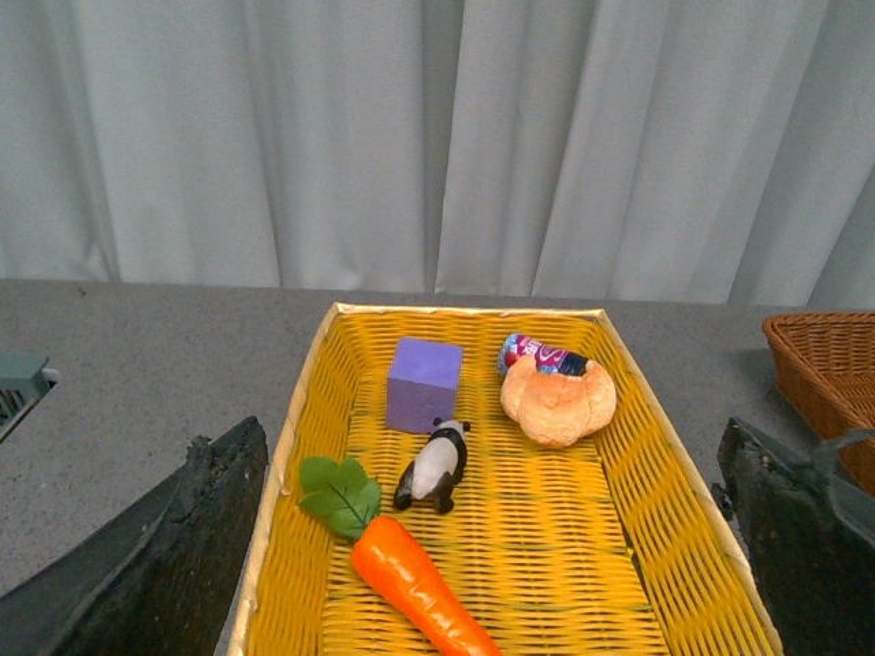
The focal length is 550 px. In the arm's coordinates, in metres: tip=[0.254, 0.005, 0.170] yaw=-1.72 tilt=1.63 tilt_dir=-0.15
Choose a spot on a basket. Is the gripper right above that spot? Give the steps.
Basket: pixel (591, 547)
Where the gripper would land: below the picture
Error right in the picture ≈ 0.111 m
Error up in the picture ≈ 0.204 m
Picture right, in the arm's axes = (cos(yaw), sin(yaw)) = (cos(-1.72), sin(-1.72)) = (-0.149, -0.989)
Picture up, in the arm's axes = (-sin(yaw), cos(yaw)) = (0.989, -0.149)
Move = error right × picture right + error up × picture up = 0.111 × (-0.149, -0.989) + 0.204 × (0.989, -0.149) = (0.185, -0.140) m
Goal = tip + move = (0.254, 0.005) + (0.185, -0.140) = (0.439, -0.135) m
Length of the move = √(0.185² + (-0.140)²) = 0.232 m
Lined up (within 0.02 m)? 0.232 ≥ 0.02, so no
